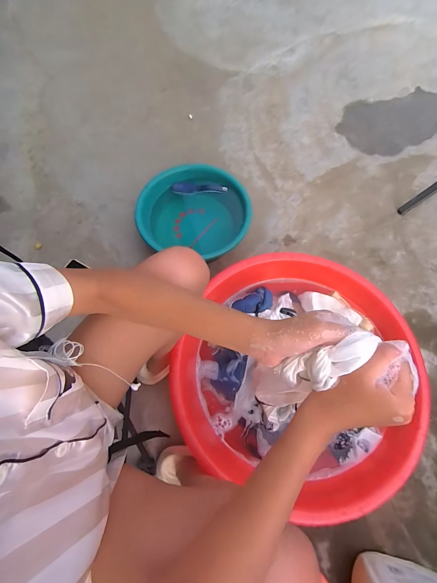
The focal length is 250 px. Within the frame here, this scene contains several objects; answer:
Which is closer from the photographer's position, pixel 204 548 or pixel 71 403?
pixel 204 548

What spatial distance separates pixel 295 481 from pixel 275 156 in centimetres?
108.7

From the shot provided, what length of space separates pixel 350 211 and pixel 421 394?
63.9 centimetres

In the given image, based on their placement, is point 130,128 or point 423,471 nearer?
point 423,471

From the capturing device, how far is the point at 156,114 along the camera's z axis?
43.86 inches

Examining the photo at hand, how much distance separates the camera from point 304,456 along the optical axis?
0.238 metres

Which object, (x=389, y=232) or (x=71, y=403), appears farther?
(x=389, y=232)

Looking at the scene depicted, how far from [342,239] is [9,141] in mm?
1395

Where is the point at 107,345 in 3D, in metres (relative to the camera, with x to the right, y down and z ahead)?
(-0.174, 0.085, 0.400)

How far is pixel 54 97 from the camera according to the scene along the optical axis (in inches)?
48.58

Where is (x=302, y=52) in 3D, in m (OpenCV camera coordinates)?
(0.410, -1.168, 1.241)

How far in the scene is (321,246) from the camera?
88.9cm

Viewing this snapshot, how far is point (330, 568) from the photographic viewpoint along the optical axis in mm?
599

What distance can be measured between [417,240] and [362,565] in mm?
933

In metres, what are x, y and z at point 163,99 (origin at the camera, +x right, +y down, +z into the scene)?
(-0.247, -0.868, 1.146)

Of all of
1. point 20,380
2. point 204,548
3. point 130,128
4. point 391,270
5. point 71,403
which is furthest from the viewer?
point 130,128

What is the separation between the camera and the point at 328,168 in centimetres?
101.2

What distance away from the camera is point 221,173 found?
85.3cm

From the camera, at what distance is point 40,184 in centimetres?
104.6

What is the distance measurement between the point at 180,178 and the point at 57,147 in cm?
72.0

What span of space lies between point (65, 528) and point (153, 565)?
10.4 centimetres

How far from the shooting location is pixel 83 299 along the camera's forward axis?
30.4 cm

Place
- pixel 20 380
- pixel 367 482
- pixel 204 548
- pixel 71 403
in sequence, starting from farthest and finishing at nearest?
pixel 367 482
pixel 71 403
pixel 20 380
pixel 204 548
